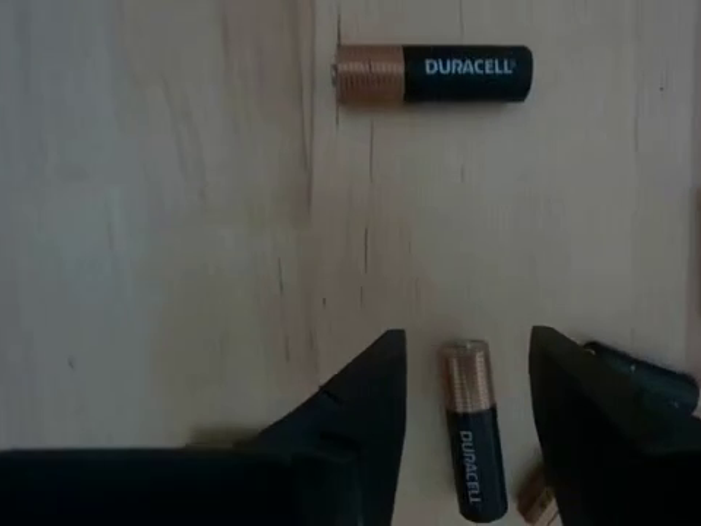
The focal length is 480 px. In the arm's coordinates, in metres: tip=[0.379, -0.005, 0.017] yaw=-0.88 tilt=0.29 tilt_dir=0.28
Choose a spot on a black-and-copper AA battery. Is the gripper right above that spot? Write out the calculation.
Black-and-copper AA battery: pixel (476, 466)
Spot straight below the gripper: (438, 324)
Error right in the image ≈ 0.008 m
Error up in the image ≈ -0.035 m
Image right, in the arm's axes = (cos(yaw), sin(yaw)) = (cos(-0.88), sin(-0.88)) = (0.637, -0.771)
Image up, in the arm's axes = (-sin(yaw), cos(yaw)) = (0.771, 0.637)
Move = error right × image right + error up × image up = 0.008 × (0.637, -0.771) + (-0.035) × (0.771, 0.637) = (-0.022, -0.028) m
Goal = tip + move = (0.379, -0.005) + (-0.022, -0.028) = (0.357, -0.033) m
Length of the move = √((-0.022)² + (-0.028)²) = 0.036 m
Lined up (within 0.02 m)? 0.036 ≥ 0.02, so no
